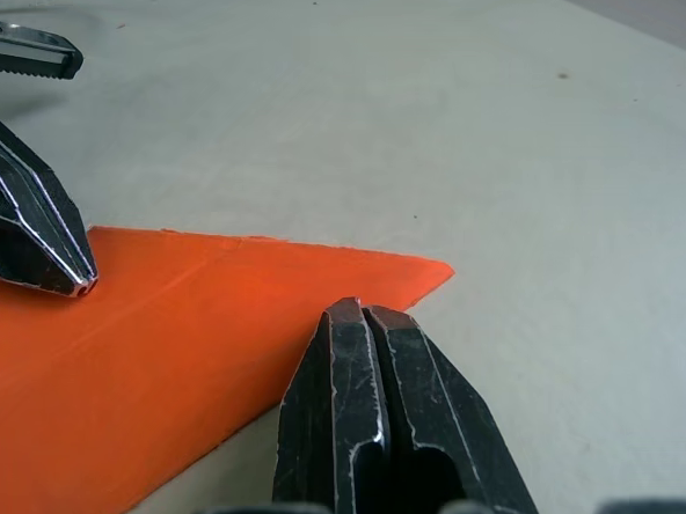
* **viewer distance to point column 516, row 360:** 4.2 in
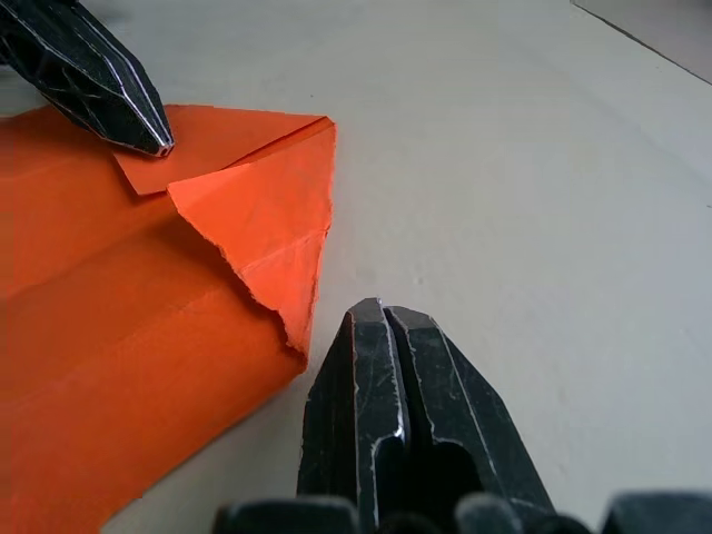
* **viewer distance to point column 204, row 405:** 4.0 in
